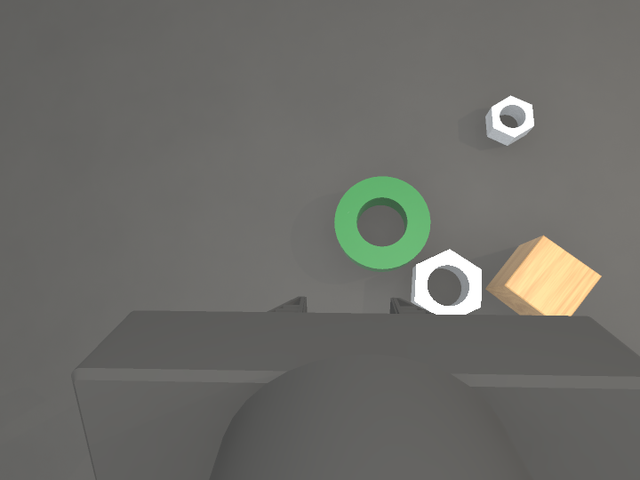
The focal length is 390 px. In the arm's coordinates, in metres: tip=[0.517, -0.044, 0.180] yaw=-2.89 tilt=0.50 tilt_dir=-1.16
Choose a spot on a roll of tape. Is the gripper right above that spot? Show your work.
Roll of tape: at (391, 198)
Spot straight below the gripper: (353, 308)
Offset right in the image ≈ 0.025 m
Offset up in the image ≈ 0.069 m
Image right, in the arm's axes = (cos(yaw), sin(yaw)) = (cos(-2.89), sin(-2.89)) = (-0.969, -0.249)
Image up, in the arm's axes = (-sin(yaw), cos(yaw)) = (0.249, -0.969)
Move = offset right · image right + offset up · image up = 0.025 · (-0.969, -0.249) + 0.069 · (0.249, -0.969) = (-0.007, -0.073) m
New position = tip + move = (0.517, -0.044) + (-0.007, -0.073) = (0.510, -0.117) m
Distance to move = √((-0.007)² + (-0.073)²) = 0.073 m
Lined up (within 0.02 m)? 0.073 ≥ 0.02, so no
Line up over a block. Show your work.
Block: at (543, 280)
Spot straight below the gripper: (353, 308)
Offset right in the image ≈ 0.105 m
Offset up in the image ≈ 0.015 m
Image right, in the arm's axes = (cos(yaw), sin(yaw)) = (cos(-2.89), sin(-2.89)) = (-0.969, -0.249)
Image up, in the arm's axes = (-sin(yaw), cos(yaw)) = (0.249, -0.969)
Move = offset right · image right + offset up · image up = 0.105 · (-0.969, -0.249) + 0.015 · (0.249, -0.969) = (-0.098, -0.041) m
New position = tip + move = (0.517, -0.044) + (-0.098, -0.041) = (0.419, -0.085) m
Distance to move = √((-0.098)² + (-0.041)²) = 0.106 m
Lined up before moving (within 0.02 m)? 0.106 ≥ 0.02, so no
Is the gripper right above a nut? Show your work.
Nut: at (465, 277)
Spot straight below the gripper: (353, 308)
Offset right in the image ≈ 0.068 m
Offset up in the image ≈ 0.019 m
Image right, in the arm's axes = (cos(yaw), sin(yaw)) = (cos(-2.89), sin(-2.89)) = (-0.969, -0.249)
Image up, in the arm's axes = (-sin(yaw), cos(yaw)) = (0.249, -0.969)
Move = offset right · image right + offset up · image up = 0.068 · (-0.969, -0.249) + 0.019 · (0.249, -0.969) = (-0.061, -0.035) m
New position = tip + move = (0.517, -0.044) + (-0.061, -0.035) = (0.456, -0.079) m
Distance to move = √((-0.061)² + (-0.035)²) = 0.070 m
Lined up (within 0.02 m)? 0.070 ≥ 0.02, so no
